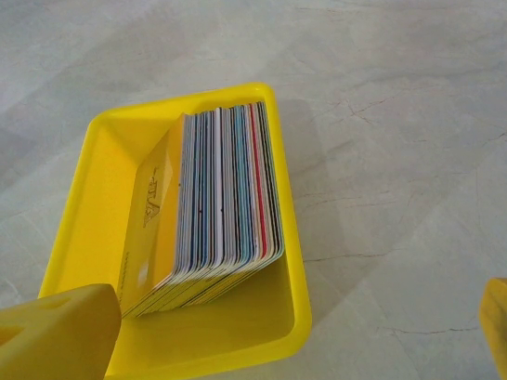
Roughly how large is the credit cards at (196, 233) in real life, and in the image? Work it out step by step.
Actual span ≈ 8.7 cm
Opposite edges: (180, 117), (206, 302)
Apparent span = √((206 − 180)² + (302 − 117)²) = 187 px
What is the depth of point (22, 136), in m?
0.245
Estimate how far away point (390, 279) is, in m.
0.161
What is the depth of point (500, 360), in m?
0.087
